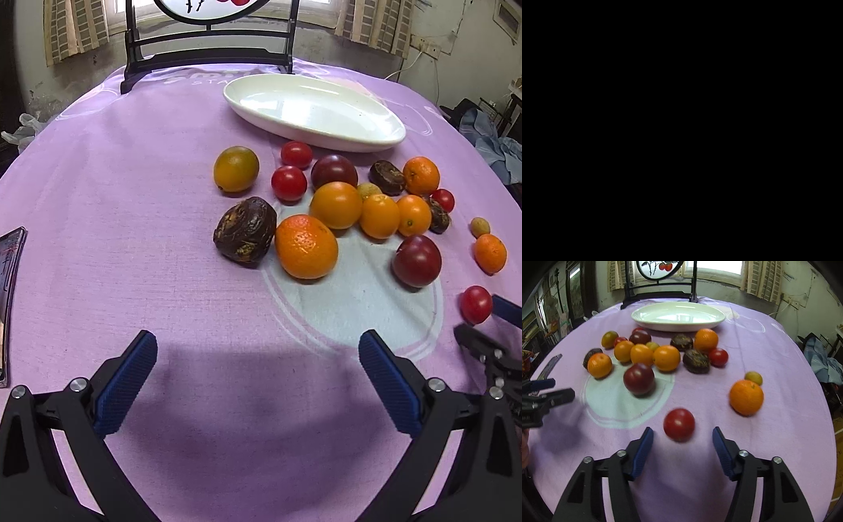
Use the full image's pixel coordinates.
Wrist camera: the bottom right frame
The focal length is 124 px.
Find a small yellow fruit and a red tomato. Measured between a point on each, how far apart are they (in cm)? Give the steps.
Small yellow fruit: pixel (754, 378), depth: about 15.0 cm
Red tomato: pixel (679, 424), depth: about 10.5 cm
Gap in the image plane: about 11.3 cm
Depth gap = 15.0 - 10.5 = 4.5 cm
Total distance = sqrt(gap in the image plane^2 + depth gap^2) = sqrt(11.3^2 + 4.5^2) = 12.2 cm
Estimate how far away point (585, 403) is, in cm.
14.0
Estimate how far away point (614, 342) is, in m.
0.213
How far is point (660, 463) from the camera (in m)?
0.106
